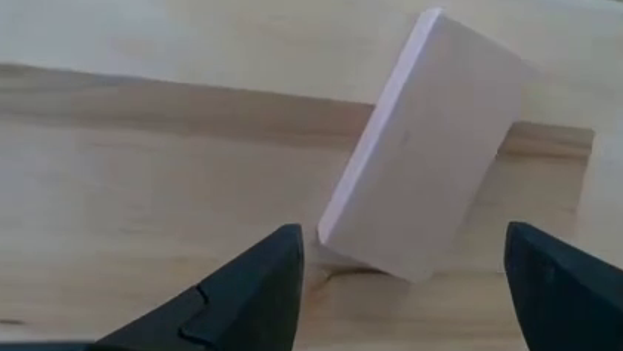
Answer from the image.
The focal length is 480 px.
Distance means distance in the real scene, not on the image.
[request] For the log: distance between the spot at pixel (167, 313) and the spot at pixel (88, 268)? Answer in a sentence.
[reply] From the spot at pixel (167, 313) to the spot at pixel (88, 268) it is 8.0 cm.
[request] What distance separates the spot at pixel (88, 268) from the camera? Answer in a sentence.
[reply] The camera depth at the spot at pixel (88, 268) is 13.9 cm.
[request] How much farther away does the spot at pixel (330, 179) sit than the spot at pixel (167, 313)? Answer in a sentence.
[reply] Behind the spot at pixel (167, 313), at a greater camera distance, sits the spot at pixel (330, 179), by 6.9 cm.
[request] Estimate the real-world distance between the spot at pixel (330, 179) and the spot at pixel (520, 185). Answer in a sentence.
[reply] The real-world distance between the spot at pixel (330, 179) and the spot at pixel (520, 185) is approximately 6.0 cm.
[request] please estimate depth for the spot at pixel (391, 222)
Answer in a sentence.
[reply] Looking through the camera, the spot at pixel (391, 222) is about 14.3 cm away.
